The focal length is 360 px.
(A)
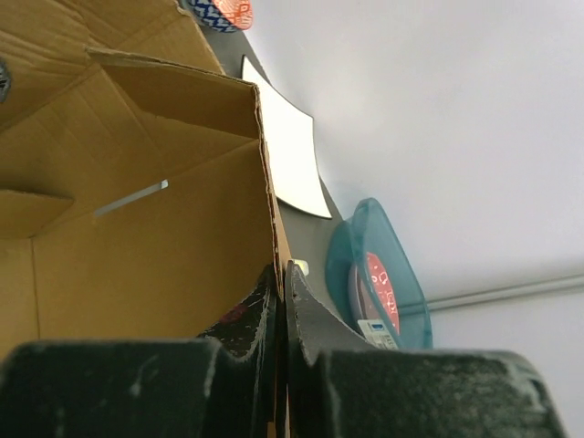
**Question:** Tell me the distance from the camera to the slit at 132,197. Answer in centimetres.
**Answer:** 20

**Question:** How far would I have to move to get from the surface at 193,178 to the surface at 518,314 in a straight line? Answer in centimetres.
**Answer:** 78

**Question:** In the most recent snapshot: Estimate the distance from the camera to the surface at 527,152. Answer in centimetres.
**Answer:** 62

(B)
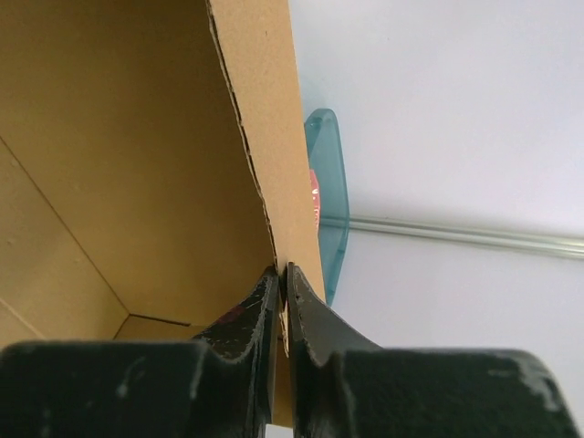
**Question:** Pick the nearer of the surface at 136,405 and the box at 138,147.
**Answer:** surface at 136,405

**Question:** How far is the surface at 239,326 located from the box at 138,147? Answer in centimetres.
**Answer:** 14

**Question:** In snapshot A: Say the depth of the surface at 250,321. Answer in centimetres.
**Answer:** 9

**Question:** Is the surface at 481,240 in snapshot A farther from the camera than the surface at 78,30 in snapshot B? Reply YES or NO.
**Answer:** YES.

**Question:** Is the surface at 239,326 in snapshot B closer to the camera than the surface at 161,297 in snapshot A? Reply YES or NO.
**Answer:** YES.

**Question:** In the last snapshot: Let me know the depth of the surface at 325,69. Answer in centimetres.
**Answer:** 56

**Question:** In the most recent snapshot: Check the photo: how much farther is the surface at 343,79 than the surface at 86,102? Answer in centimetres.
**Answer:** 39

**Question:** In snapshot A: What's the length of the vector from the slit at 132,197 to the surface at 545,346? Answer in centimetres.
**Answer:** 75

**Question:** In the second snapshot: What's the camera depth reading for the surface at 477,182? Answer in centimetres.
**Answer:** 65

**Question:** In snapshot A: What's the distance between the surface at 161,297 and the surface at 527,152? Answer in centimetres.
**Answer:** 67

